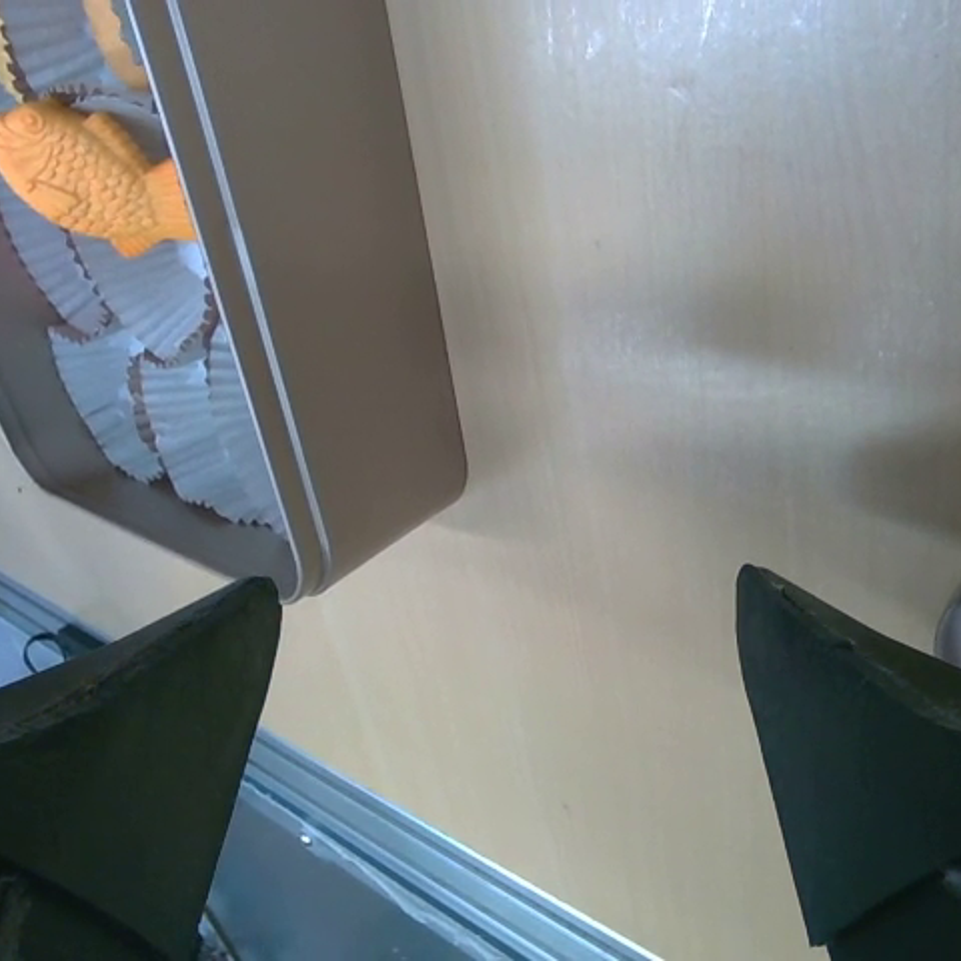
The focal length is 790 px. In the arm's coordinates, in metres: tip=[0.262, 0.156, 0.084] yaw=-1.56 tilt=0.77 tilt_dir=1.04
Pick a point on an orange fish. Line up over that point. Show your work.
Orange fish: at (77, 169)
Where the gripper would land: (662, 476)
Error right in the picture ~ -0.167 m
Error up in the picture ~ 0.062 m
Picture right, in the arm's axes = (cos(yaw), sin(yaw)) = (cos(-1.56), sin(-1.56)) = (0.011, -1.000)
Picture up, in the arm's axes = (-sin(yaw), cos(yaw)) = (1.000, 0.011)
Move = error right * picture right + error up * picture up = -0.167 * (0.011, -1.000) + 0.062 * (1.000, 0.011) = (0.060, 0.168) m
Target = tip + move = (0.262, 0.156) + (0.060, 0.168) = (0.322, 0.324) m
Distance to move = sqrt(0.060**2 + 0.168**2) = 0.178 m
Already lined up (within 0.02 m)? 0.178 >= 0.02, so no
